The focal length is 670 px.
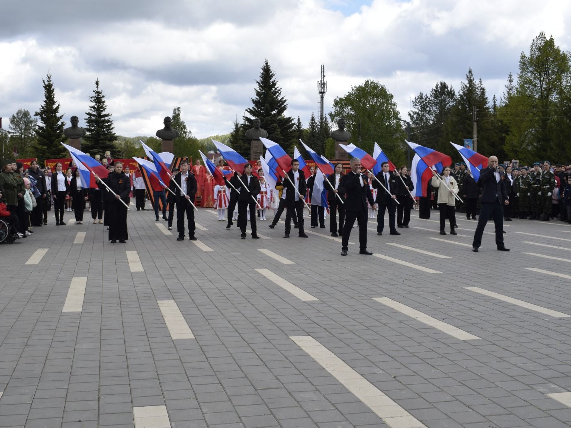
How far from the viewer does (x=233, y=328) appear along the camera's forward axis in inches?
275

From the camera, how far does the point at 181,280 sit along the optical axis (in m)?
10.2

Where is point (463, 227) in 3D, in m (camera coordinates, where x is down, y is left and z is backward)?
(0.42, -5.51, -20.78)

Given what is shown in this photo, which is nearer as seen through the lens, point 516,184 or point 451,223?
point 451,223

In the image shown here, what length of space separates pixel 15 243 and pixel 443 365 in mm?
12550

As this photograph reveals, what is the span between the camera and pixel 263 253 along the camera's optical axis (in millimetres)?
13986

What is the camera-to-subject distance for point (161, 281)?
33.3 feet

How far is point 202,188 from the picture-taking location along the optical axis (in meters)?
30.6

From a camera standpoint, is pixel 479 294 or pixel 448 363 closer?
pixel 448 363

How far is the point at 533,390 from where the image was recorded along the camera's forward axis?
5001 mm

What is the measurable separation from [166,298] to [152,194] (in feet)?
45.8

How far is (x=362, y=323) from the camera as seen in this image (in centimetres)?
728

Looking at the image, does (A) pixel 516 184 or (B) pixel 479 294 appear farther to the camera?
(A) pixel 516 184

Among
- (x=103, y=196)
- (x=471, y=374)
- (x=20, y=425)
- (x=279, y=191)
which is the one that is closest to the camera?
(x=20, y=425)

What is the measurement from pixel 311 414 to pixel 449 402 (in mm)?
1008

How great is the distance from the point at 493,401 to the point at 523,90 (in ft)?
205

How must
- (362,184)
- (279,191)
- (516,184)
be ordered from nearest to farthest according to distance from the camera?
(362,184), (279,191), (516,184)

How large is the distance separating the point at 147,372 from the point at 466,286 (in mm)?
5865

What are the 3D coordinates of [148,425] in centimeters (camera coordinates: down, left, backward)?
(135, 87, -422)

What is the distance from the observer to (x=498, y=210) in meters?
14.2

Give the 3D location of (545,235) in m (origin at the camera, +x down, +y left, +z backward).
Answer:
(0.58, -6.97, -18.03)

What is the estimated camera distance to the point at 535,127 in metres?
58.3

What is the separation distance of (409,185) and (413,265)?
8469mm
